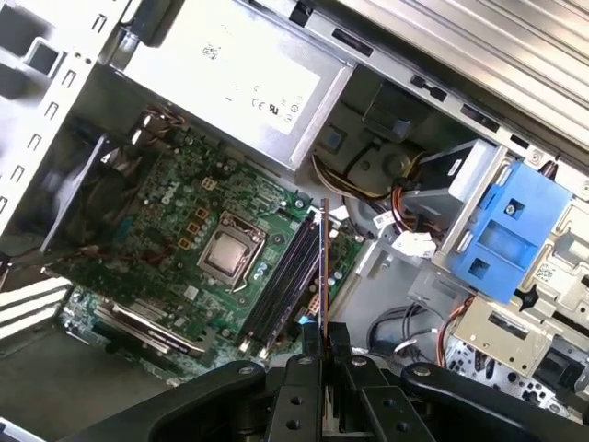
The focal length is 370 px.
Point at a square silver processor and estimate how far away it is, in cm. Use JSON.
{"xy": [236, 241], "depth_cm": 37.7}
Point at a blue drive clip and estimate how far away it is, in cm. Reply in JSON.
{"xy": [518, 212], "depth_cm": 22.9}
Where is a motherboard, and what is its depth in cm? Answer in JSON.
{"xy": [201, 283], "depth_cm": 38.5}
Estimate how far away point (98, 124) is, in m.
0.256
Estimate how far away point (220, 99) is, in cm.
23.4
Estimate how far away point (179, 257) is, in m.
0.383
